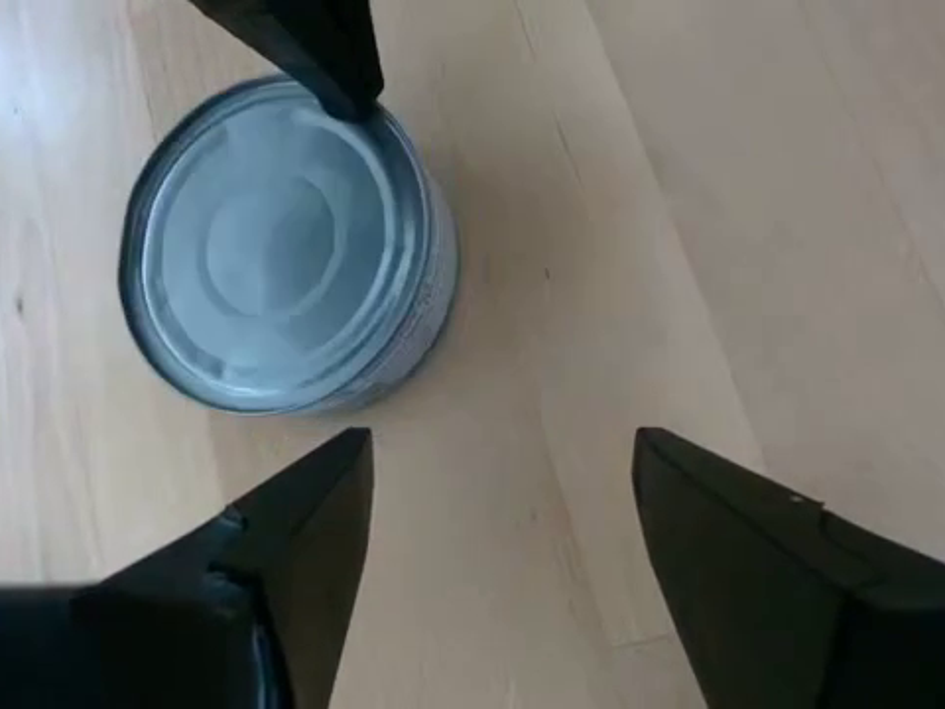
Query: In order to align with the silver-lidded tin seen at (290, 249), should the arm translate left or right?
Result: left
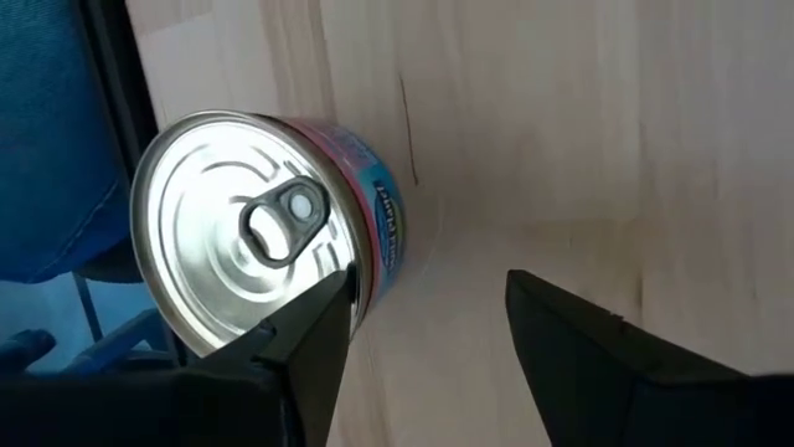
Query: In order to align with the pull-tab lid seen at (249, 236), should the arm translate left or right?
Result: left
